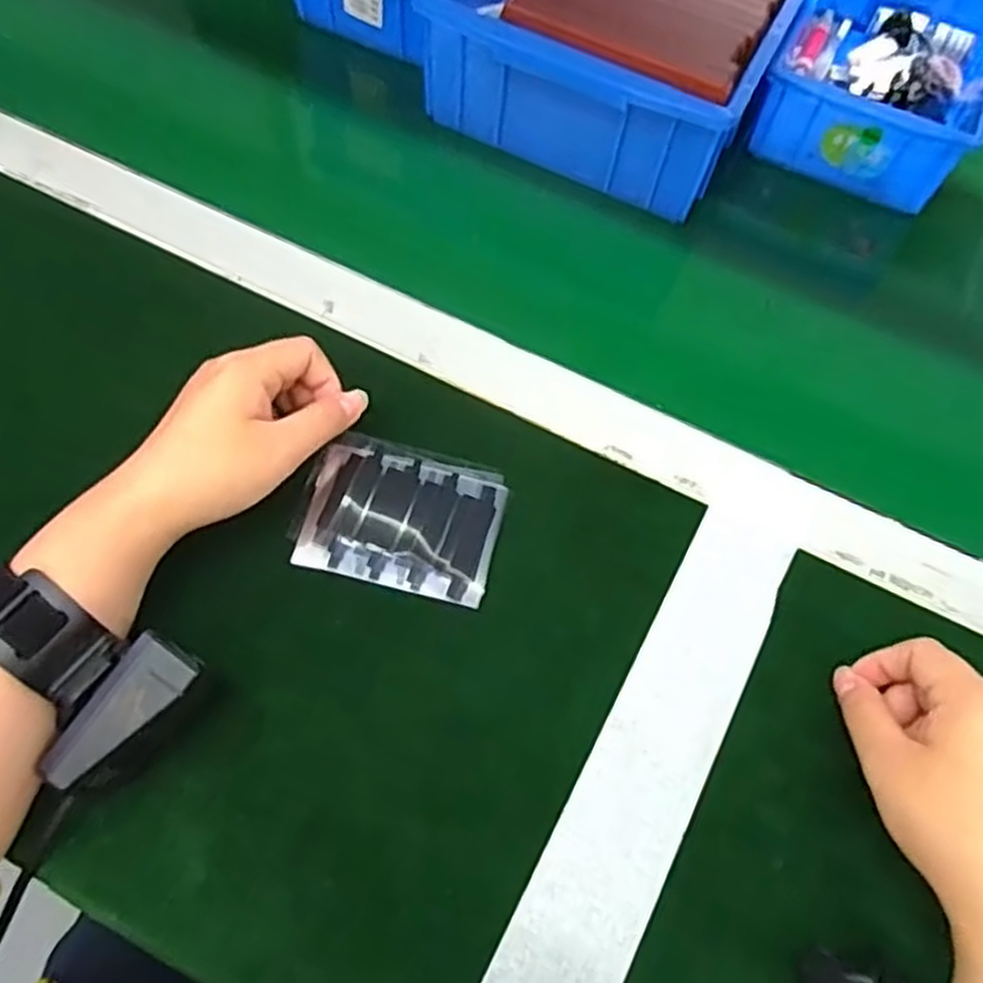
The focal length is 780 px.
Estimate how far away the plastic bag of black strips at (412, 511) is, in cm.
39.8
